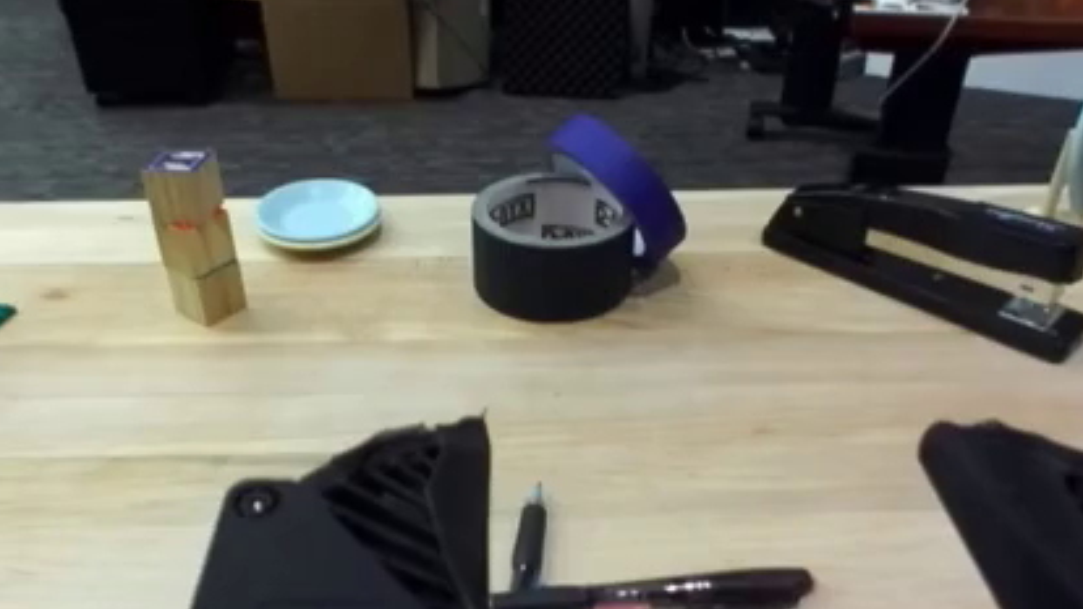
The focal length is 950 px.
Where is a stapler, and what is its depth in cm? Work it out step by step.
Pixel: (893, 239)
Endpoints: (785, 201), (1060, 293)
Span in pixels = sqrt((1060 - 785)^2 + (293 - 201)^2) = 290 px
Physical span ≈ 15.8 cm
Depth = focal length * physical span / span in pixels = 950 * 15.8 / 290 = 51.8 cm
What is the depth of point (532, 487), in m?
0.42
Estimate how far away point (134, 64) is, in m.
3.12
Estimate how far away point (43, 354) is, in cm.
51.1
